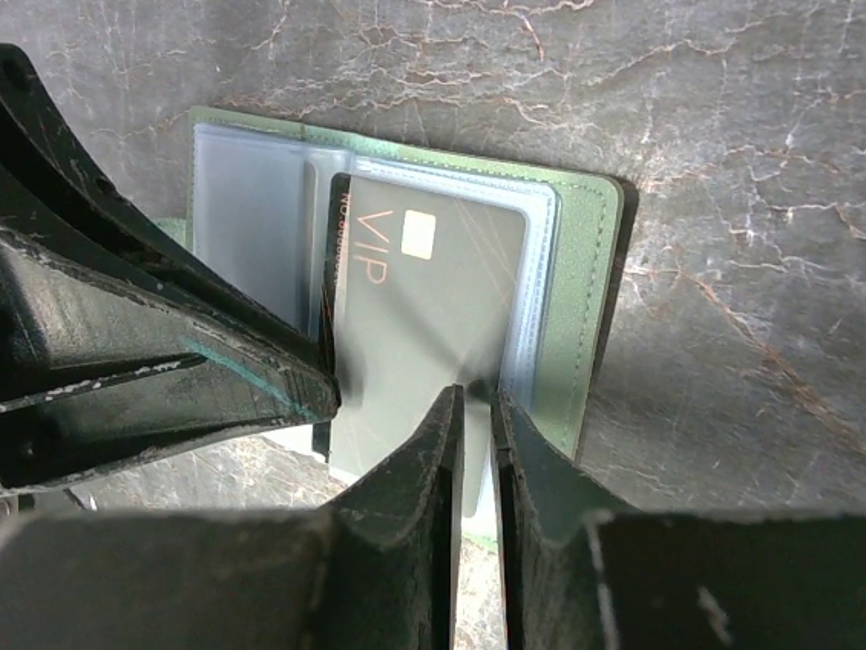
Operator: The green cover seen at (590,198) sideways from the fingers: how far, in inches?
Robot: right: 1.0
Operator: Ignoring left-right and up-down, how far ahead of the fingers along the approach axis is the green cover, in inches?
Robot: 1.0
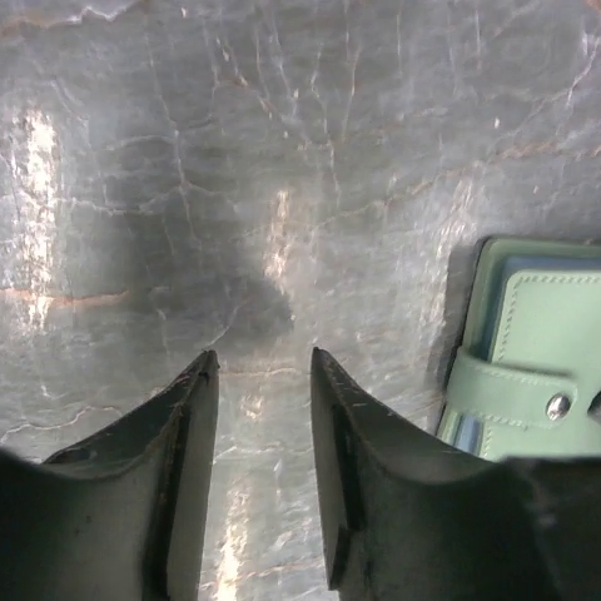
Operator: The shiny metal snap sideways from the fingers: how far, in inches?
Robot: right: 4.2
